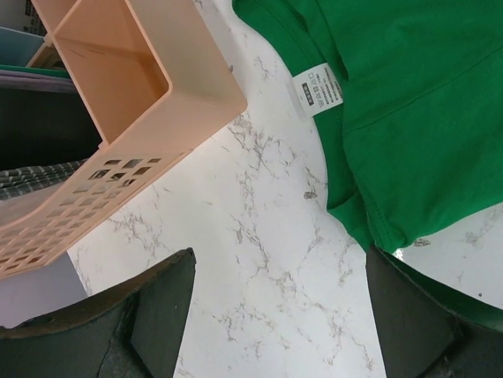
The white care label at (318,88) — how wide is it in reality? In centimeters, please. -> Roughly 3.0 cm.
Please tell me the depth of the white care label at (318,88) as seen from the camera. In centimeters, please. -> 24.3 cm.
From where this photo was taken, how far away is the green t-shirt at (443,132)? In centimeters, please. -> Looks like 21.2 cm.
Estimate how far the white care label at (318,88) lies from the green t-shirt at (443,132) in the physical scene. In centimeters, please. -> Roughly 8.9 cm.
